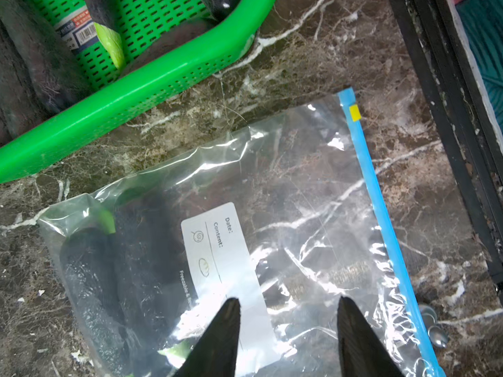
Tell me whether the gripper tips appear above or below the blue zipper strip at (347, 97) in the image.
The gripper tips appear below the blue zipper strip at (347, 97) in the image.
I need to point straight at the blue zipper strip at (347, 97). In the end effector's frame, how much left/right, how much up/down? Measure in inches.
You'd move 2.3 inches right and 2.0 inches up.
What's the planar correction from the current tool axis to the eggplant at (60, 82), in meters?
It's 0.204 meters left and 0.065 meters up in the gripper's frame.
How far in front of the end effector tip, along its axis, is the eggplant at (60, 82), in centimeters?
It's 15.5 centimeters.
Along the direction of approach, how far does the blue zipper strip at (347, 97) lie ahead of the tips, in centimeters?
Something like 17.3 centimeters.
